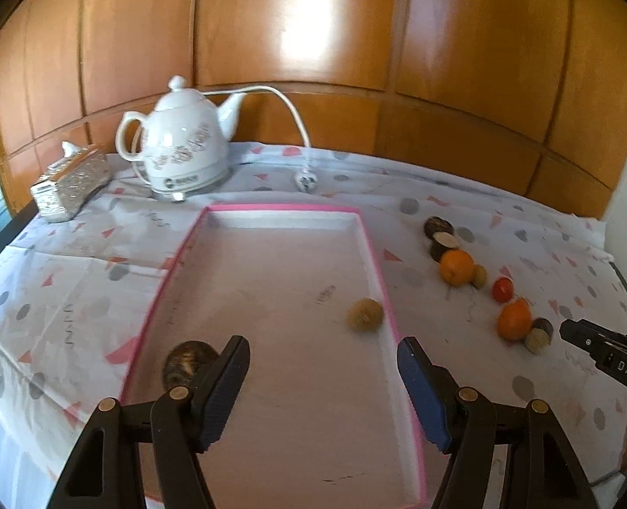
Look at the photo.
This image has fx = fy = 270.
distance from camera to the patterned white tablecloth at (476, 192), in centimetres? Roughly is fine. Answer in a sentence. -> The picture puts the patterned white tablecloth at (476, 192) at a depth of 48 cm.
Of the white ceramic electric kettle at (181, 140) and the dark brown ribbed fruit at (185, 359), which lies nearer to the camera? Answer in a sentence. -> Between the dark brown ribbed fruit at (185, 359) and the white ceramic electric kettle at (181, 140), the nearer to the camera turns out to be the dark brown ribbed fruit.
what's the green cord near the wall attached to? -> the cord is white, not green
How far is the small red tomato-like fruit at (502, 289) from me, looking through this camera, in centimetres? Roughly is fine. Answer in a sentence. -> The small red tomato-like fruit at (502, 289) appears at a camera distance of 25 cm.
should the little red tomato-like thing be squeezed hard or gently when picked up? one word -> gently
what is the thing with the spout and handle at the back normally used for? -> boiling water
